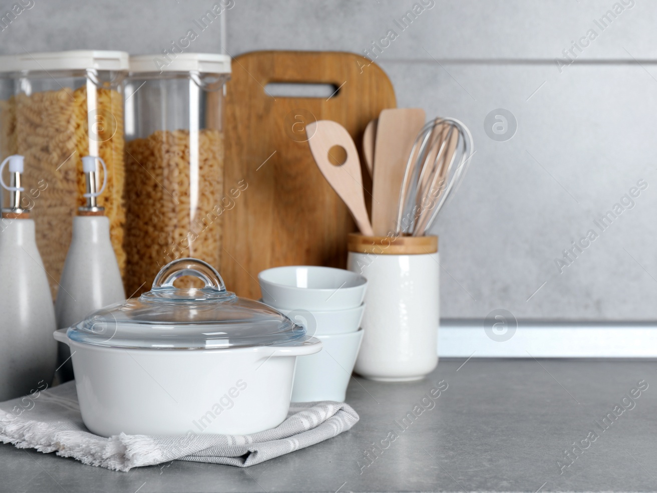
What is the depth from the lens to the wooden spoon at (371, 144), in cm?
206.0
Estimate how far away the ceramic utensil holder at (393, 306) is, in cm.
197.4
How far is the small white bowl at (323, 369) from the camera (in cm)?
186.7
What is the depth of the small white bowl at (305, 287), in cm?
186.8
